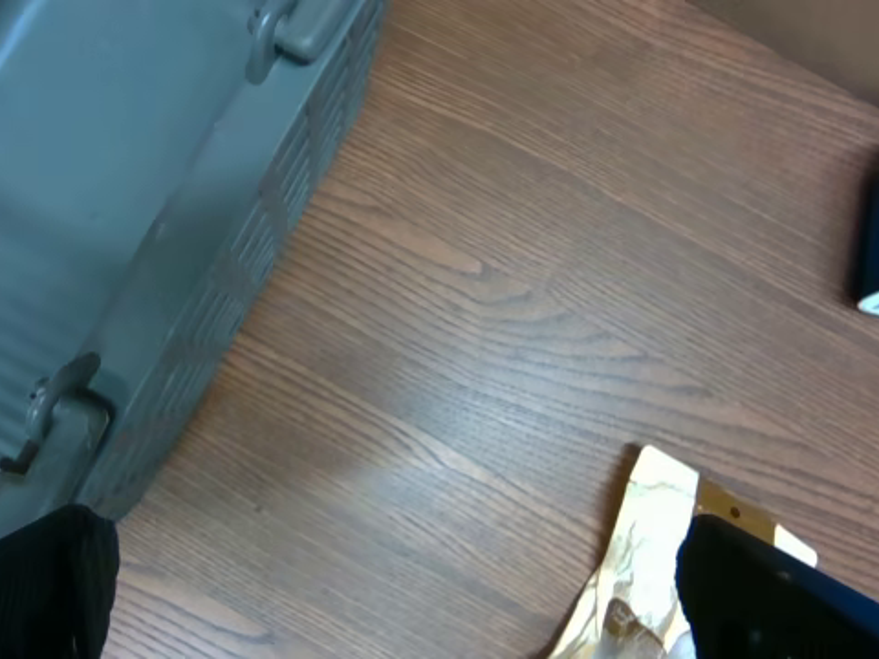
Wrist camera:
Relative to my fingertips, how far to the side is the grey basket @ [44, 238]?
9.0 inches to the left.

